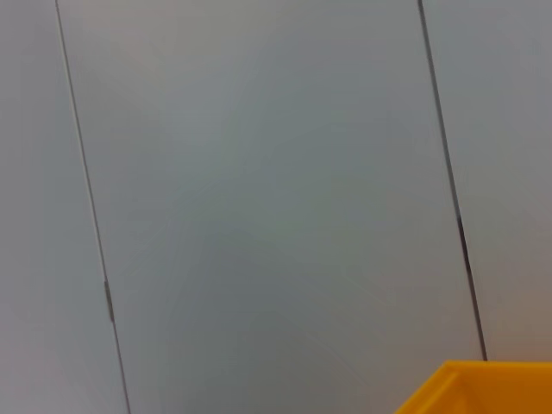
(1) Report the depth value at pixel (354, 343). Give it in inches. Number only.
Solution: 17.8
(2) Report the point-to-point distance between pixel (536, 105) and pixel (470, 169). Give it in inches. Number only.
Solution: 2.4
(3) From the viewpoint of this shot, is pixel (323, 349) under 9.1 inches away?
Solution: No
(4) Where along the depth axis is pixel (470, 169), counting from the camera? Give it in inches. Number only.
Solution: 15.4
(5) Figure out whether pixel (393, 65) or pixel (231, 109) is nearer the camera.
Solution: pixel (393, 65)
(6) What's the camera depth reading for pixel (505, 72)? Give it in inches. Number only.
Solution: 14.8
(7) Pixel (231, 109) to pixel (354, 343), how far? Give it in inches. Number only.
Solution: 9.5
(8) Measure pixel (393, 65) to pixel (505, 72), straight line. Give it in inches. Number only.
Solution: 3.3
